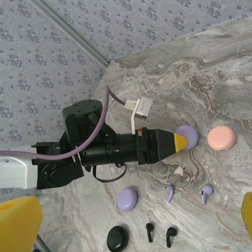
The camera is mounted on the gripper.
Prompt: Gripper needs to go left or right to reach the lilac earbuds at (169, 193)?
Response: Right.

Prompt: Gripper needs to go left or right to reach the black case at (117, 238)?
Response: Left.

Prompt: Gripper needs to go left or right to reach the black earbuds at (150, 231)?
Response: Right.

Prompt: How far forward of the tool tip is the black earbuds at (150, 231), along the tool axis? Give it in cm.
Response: 18.9 cm.

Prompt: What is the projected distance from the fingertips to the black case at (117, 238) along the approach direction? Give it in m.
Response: 0.204 m.

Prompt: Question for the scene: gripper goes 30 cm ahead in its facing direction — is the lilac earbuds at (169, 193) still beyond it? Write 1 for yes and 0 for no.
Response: 0

